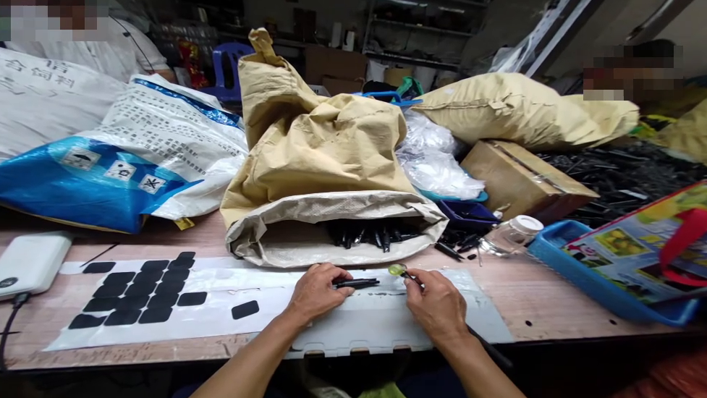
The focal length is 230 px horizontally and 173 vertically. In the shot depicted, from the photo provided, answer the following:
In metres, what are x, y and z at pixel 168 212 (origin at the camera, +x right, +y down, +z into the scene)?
(-0.333, 0.034, 0.403)

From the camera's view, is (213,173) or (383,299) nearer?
(383,299)

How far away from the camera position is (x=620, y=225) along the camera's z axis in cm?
43.7

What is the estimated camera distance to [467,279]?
457mm

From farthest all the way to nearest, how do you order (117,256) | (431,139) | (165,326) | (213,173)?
(431,139), (213,173), (117,256), (165,326)

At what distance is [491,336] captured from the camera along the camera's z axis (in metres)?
0.361

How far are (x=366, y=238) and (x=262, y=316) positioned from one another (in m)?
0.275

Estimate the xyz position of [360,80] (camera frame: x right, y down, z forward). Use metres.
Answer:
(0.081, -1.991, 3.145)

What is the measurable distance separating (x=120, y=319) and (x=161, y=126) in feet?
1.707

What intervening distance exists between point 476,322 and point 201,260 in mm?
523

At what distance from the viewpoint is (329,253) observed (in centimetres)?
44.2

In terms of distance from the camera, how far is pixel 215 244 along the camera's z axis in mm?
459

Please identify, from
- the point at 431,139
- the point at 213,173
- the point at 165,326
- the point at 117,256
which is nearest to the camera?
the point at 165,326

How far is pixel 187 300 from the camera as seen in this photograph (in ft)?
1.138

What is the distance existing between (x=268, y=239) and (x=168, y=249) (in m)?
0.192

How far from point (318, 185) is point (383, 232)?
0.202 m

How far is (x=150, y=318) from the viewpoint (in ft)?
1.040

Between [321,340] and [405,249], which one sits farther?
[405,249]

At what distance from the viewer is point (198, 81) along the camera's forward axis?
103.59 inches

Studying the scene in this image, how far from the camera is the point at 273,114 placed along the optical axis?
43.5cm

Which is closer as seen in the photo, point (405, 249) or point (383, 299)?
point (383, 299)

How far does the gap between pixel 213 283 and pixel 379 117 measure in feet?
1.613

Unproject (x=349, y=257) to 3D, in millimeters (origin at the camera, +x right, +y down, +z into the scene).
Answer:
(-8, 156, 437)
